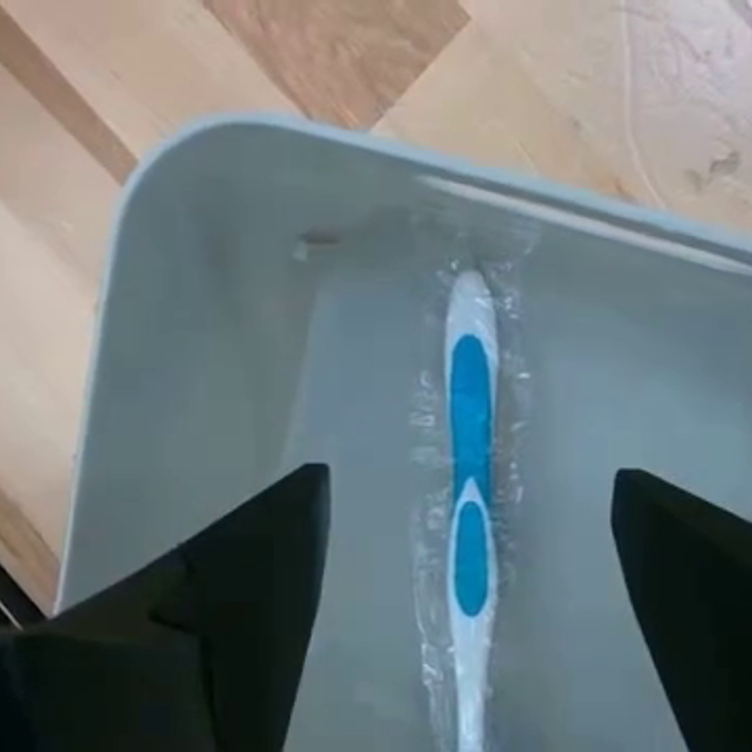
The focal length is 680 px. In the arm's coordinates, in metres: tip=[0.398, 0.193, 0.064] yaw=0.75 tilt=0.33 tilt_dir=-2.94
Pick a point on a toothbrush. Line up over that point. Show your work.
Toothbrush: pixel (471, 322)
Going straight down, the gripper lands at: (526, 401)
Offset right in the picture ≈ -0.013 m
Offset up in the picture ≈ 0.021 m
Picture right, in the arm's axes = (cos(yaw), sin(yaw)) = (cos(0.75), sin(0.75)) = (0.732, 0.682)
Picture up, in the arm's axes = (-sin(yaw), cos(yaw)) = (-0.682, 0.732)
Move = offset right × picture right + offset up × picture up = -0.013 × (0.732, 0.682) + 0.021 × (-0.682, 0.732) = (-0.024, 0.007) m
New position = tip + move = (0.398, 0.193) + (-0.024, 0.007) = (0.374, 0.200) m
Distance to move = √((-0.024)² + 0.007²) = 0.025 m
Lined up before the move (within 0.02 m)? 0.025 ≥ 0.02, so no
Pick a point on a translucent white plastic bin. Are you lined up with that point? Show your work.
Translucent white plastic bin: pixel (669, 351)
Going straight down, the gripper lands at: (526, 401)
Offset right in the picture ≈ 0.034 m
Offset up in the picture ≈ 0.015 m
Picture right, in the arm's axes = (cos(yaw), sin(yaw)) = (cos(0.75), sin(0.75)) = (0.732, 0.682)
Picture up, in the arm's axes = (-sin(yaw), cos(yaw)) = (-0.682, 0.732)
Move = offset right × picture right + offset up × picture up = 0.034 × (0.732, 0.682) + 0.015 × (-0.682, 0.732) = (0.015, 0.034) m
New position = tip + move = (0.398, 0.193) + (0.015, 0.034) = (0.413, 0.227) m
Distance to move = √(0.015² + 0.034²) = 0.037 m
Lined up (within 0.02 m)? 0.037 ≥ 0.02, so no
